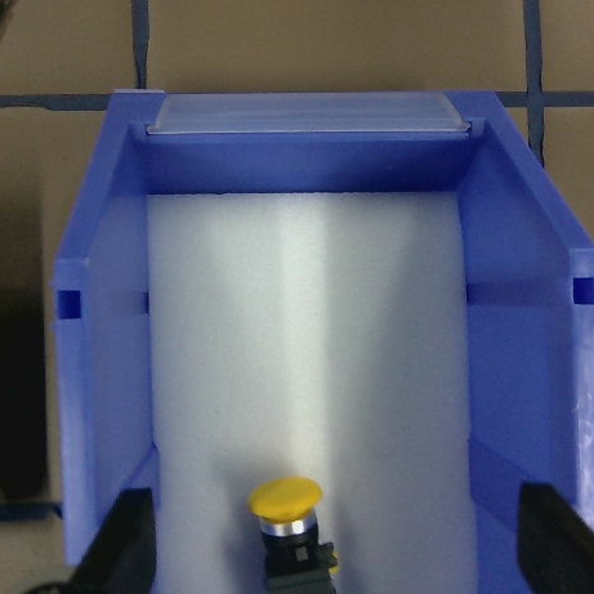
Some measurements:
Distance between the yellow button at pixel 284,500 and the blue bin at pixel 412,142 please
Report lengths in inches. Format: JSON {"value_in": 8}
